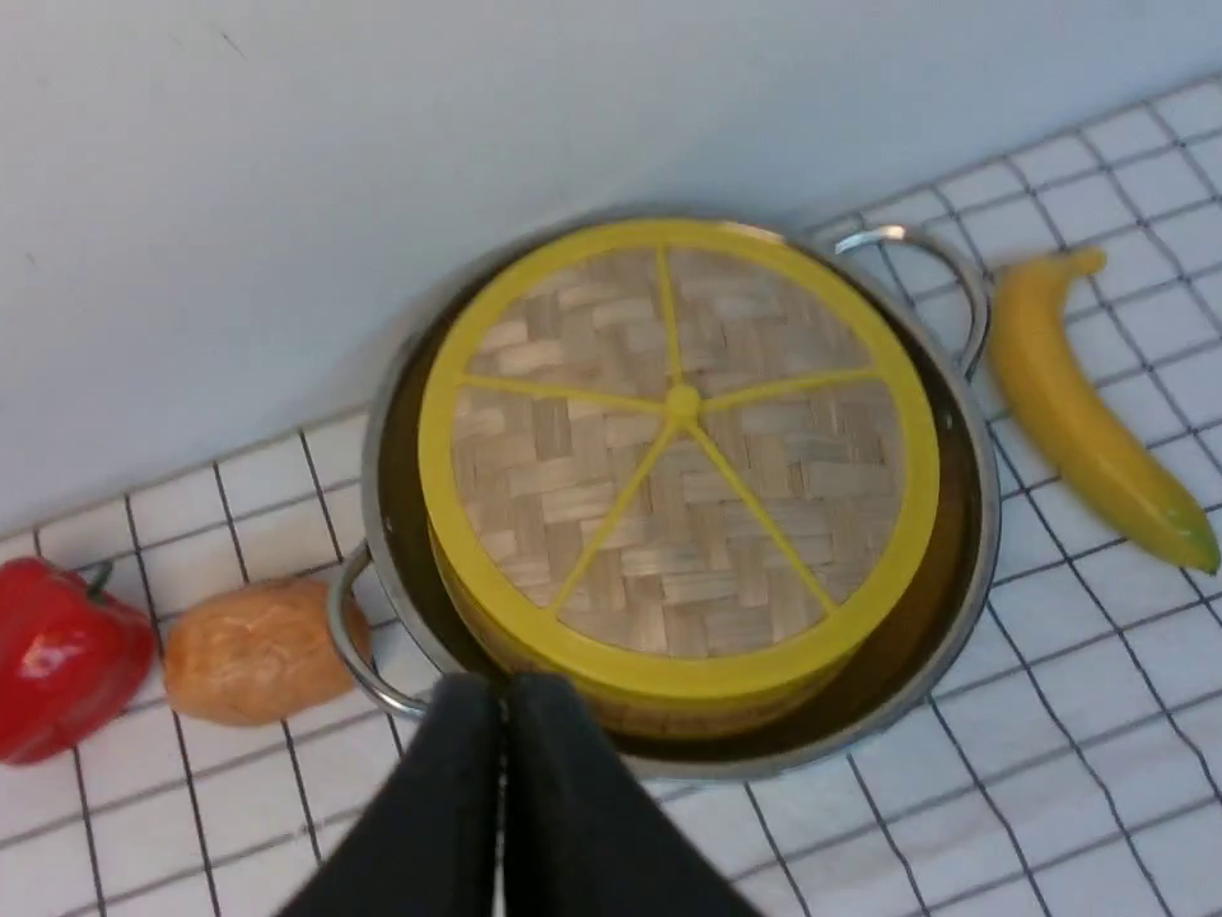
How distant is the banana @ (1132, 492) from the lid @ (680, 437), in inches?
9.5 inches
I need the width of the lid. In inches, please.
8.2 inches
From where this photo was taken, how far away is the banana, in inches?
21.5 inches
